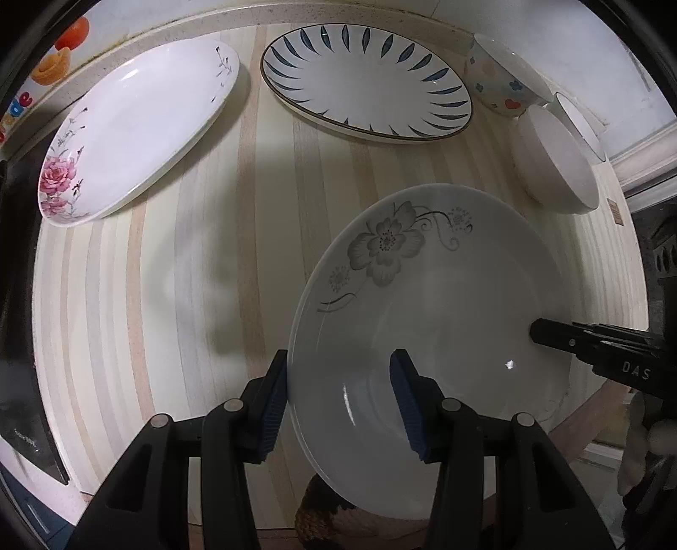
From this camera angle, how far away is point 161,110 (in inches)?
5.67

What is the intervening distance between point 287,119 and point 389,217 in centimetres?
11.5

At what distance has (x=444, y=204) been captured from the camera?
11.9 cm

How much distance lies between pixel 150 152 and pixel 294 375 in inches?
7.48

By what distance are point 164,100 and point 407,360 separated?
0.271m

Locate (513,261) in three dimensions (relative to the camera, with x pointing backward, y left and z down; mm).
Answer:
(-136, -110, -16)

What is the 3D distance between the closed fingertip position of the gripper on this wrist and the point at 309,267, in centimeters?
5.0

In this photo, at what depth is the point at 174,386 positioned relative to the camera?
0.394 feet

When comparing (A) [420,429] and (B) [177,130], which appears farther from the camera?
(B) [177,130]

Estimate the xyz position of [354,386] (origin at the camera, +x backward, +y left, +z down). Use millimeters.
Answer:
(-118, -7, 47)

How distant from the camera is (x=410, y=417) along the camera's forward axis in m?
0.076

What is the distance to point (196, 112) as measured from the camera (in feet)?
0.483

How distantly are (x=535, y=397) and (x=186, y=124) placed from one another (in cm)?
31.7

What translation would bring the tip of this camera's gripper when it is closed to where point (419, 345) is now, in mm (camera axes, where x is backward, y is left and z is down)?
(-1, -43, -4)

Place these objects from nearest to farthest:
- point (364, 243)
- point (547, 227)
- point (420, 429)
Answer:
point (420, 429), point (364, 243), point (547, 227)

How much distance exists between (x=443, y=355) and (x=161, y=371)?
6.41 inches

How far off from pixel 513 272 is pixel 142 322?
0.755 ft

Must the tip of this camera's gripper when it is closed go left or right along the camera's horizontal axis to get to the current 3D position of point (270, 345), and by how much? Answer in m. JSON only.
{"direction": "left", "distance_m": 0.036}

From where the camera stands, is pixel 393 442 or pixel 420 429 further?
pixel 393 442

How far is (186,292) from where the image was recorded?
0.425 ft

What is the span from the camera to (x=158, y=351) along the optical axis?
0.398ft

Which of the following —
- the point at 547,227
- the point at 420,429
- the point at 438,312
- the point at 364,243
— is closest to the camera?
the point at 420,429

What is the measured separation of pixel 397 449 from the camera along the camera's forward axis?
117 millimetres

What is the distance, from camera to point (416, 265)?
0.129 meters

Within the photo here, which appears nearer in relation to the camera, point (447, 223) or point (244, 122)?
point (447, 223)

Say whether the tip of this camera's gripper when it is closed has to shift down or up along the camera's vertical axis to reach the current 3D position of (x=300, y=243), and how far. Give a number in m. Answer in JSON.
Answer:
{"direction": "up", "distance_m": 0.059}

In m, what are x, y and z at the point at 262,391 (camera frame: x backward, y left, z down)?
(-0.081, 0.026, 0.036)
